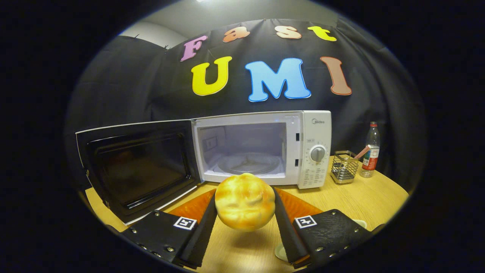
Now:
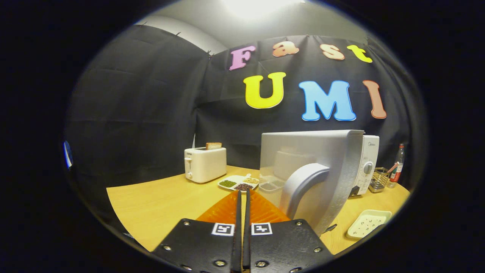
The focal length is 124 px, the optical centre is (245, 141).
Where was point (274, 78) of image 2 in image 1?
[220, 63]
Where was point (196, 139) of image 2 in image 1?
hidden
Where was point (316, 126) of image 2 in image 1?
[264, 107]
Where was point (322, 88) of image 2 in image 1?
[270, 67]
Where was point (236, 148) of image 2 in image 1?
hidden
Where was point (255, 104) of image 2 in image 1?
[200, 92]
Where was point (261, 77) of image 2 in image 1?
[208, 64]
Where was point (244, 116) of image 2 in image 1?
[191, 106]
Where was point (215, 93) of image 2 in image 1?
[166, 87]
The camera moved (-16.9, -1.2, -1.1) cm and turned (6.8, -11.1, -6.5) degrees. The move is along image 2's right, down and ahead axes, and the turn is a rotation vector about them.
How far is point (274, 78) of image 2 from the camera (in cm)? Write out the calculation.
In image 1: (220, 63)
Lens distortion: too large to triangulate
Estimated depth ≈ 73.6 cm
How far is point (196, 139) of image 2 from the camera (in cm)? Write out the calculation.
In image 1: hidden, so can't triangulate
Estimated depth ≈ 100.2 cm
